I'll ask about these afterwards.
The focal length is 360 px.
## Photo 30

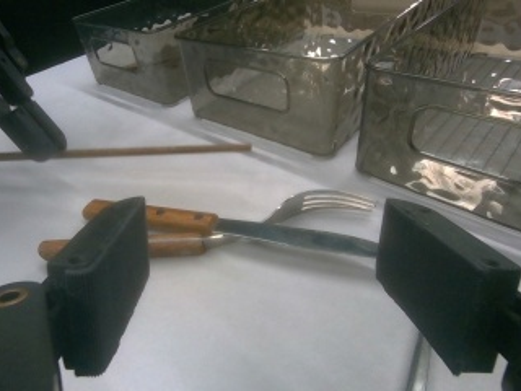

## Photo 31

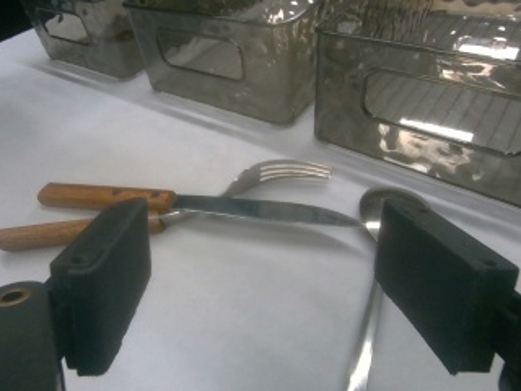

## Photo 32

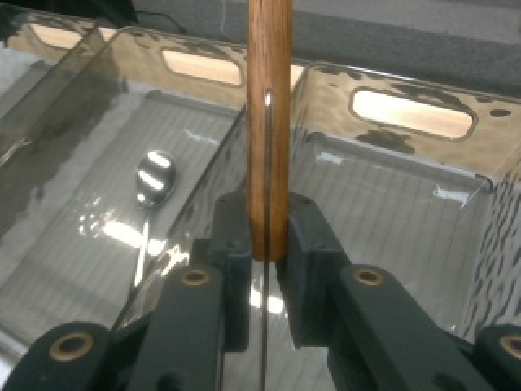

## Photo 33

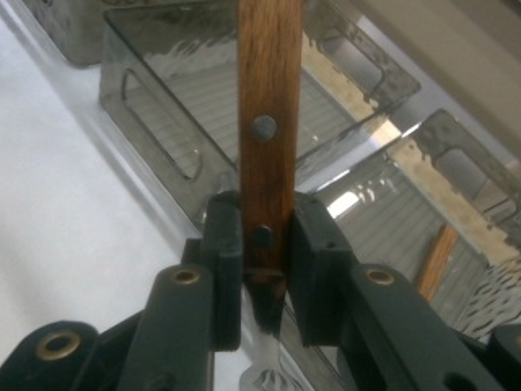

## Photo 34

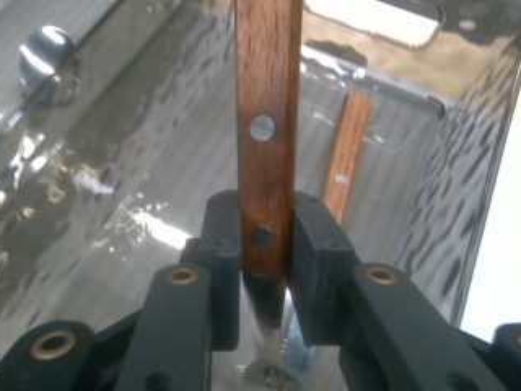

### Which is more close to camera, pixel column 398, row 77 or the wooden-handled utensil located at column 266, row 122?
The wooden-handled utensil located at column 266, row 122.

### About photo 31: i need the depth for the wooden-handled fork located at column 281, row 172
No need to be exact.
9 inches.

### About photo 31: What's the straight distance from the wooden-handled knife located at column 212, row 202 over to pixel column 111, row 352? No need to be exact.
5 inches.

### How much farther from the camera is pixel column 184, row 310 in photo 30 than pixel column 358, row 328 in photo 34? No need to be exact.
4 inches.

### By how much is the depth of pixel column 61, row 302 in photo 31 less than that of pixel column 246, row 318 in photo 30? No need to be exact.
5 inches.

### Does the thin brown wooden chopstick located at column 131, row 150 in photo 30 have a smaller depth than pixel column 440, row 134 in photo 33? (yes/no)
Yes.

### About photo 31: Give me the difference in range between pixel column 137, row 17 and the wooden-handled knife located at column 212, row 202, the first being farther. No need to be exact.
3 inches.

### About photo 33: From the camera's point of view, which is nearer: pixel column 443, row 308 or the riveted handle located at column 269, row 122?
The riveted handle located at column 269, row 122.

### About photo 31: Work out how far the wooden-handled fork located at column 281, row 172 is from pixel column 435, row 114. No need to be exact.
3 inches.

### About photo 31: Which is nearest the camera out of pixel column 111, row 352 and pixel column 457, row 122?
Pixel column 111, row 352.

